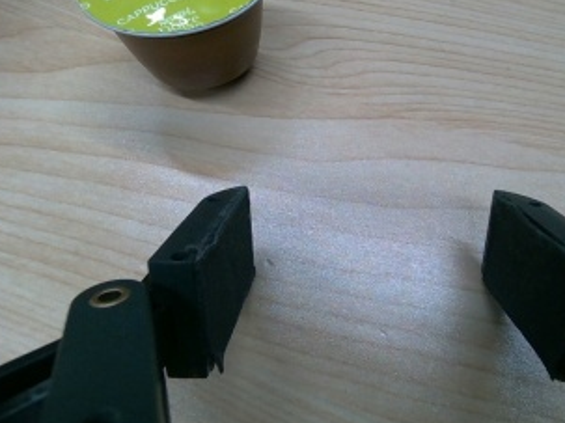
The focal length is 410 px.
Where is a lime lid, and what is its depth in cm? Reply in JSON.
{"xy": [146, 8], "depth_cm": 10.2}
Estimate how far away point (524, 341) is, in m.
0.098
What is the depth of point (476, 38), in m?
0.151
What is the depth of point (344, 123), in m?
0.131
